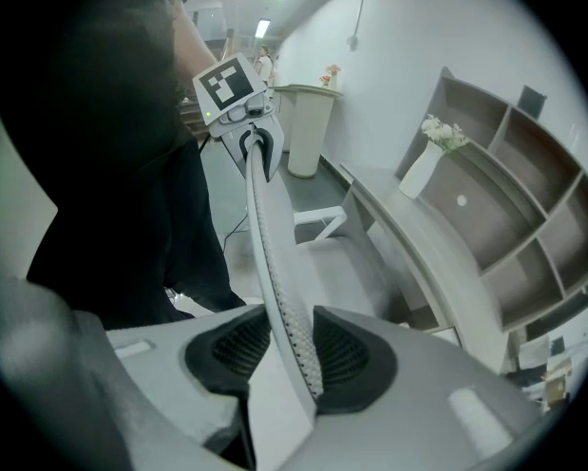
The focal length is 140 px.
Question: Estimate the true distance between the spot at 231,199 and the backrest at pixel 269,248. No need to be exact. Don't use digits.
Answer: one thousand thirty-eight millimetres

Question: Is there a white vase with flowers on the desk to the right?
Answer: Yes, there is.

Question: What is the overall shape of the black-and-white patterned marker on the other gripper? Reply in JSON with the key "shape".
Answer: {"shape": "square"}

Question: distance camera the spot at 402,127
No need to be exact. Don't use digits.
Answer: six hundred twenty-eight millimetres

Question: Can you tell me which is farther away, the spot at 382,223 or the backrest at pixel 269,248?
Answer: the spot at 382,223

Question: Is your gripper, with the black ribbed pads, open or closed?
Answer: Closed on the chair's backrest.

